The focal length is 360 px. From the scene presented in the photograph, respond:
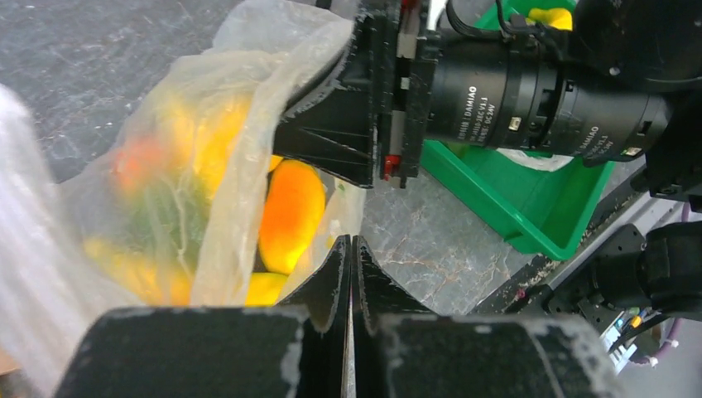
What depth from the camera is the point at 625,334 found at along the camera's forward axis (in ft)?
1.436

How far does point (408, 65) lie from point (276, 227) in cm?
19.8

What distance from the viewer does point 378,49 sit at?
148 mm

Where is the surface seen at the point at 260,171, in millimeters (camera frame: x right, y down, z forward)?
(-52, -16, 195)

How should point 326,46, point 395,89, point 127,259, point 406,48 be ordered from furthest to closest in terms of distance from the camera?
point 127,259 > point 326,46 > point 395,89 > point 406,48

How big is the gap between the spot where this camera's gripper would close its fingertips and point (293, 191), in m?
0.187

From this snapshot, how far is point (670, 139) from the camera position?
0.166 metres

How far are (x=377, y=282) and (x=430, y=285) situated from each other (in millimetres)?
311

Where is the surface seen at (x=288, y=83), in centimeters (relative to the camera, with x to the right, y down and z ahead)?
(-4.1, -7.0, 21.4)

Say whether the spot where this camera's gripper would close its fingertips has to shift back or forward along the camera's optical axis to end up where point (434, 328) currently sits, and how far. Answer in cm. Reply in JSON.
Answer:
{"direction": "back", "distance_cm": 11.7}

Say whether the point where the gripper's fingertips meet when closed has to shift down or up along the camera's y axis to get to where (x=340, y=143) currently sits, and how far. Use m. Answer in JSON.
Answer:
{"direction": "up", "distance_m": 0.051}

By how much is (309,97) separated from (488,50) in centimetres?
9.4

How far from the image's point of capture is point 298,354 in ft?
0.108

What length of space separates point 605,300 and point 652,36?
402 mm

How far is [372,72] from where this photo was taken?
15.7 centimetres

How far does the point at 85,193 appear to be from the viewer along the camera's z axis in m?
0.292

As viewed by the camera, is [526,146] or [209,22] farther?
[209,22]

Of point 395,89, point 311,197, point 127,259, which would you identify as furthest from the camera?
point 311,197

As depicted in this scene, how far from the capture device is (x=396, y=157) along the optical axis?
194 millimetres

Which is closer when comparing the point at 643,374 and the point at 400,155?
the point at 400,155

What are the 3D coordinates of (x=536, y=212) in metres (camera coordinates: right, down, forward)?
(0.229, 0.015, 0.457)

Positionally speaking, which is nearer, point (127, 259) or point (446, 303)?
point (127, 259)

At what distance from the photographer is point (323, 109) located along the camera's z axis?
0.624ft

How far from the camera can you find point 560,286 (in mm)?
431

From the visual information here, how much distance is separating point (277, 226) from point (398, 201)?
15.4 centimetres

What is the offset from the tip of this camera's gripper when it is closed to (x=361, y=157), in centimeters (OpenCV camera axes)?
(0.5, -4.3, 5.5)

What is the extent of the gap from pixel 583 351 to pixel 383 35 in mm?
137
